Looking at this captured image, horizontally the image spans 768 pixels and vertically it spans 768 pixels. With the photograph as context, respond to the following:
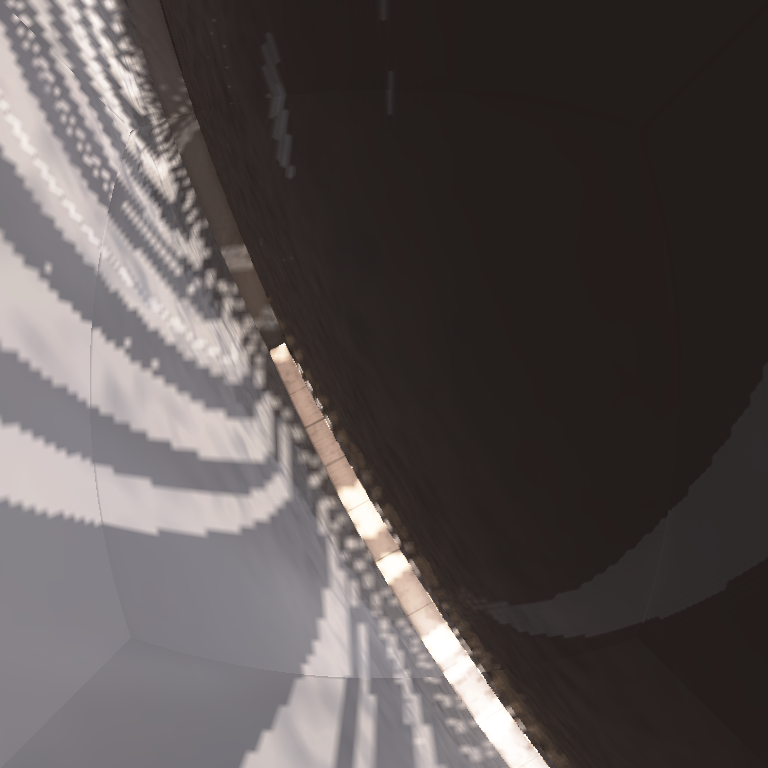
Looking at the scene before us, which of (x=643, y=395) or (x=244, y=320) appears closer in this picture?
(x=643, y=395)

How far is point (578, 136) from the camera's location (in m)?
0.061

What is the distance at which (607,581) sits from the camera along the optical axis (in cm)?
12.9

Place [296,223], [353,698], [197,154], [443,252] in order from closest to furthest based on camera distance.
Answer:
1. [443,252]
2. [353,698]
3. [296,223]
4. [197,154]

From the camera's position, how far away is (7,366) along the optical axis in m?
0.068

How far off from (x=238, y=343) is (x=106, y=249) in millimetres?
617

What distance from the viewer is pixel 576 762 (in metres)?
0.386

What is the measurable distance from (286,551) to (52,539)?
25.3cm

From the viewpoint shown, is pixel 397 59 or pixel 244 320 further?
pixel 244 320

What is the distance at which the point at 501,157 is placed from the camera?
85 millimetres

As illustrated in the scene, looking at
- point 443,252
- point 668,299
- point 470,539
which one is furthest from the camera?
point 470,539

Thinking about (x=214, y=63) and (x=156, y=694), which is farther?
(x=214, y=63)

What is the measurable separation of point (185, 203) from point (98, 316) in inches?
38.01

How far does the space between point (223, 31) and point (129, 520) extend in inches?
18.16

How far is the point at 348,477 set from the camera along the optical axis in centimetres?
192.0

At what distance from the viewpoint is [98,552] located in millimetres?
78

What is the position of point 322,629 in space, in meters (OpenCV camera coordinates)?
(-0.048, 0.192, 0.247)

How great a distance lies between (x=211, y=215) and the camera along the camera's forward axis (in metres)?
1.825

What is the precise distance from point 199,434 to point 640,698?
331 mm

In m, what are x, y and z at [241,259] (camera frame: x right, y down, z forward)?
(-0.875, -0.764, 2.102)

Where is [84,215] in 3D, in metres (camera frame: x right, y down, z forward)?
(-0.178, -0.100, 0.157)

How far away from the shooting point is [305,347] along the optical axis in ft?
3.626

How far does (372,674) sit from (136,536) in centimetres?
30.2
